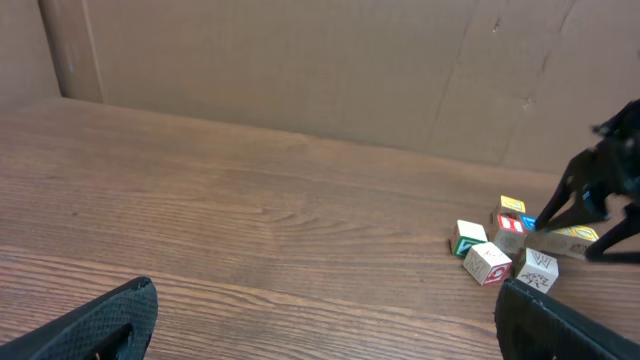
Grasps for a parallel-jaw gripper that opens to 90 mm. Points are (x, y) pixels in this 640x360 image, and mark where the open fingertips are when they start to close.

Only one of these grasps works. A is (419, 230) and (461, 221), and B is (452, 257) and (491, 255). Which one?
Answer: B

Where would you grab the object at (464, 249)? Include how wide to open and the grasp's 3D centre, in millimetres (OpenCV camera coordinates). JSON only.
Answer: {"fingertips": [[450, 232], [491, 286]], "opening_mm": 85, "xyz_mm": [167, 86, 365]}

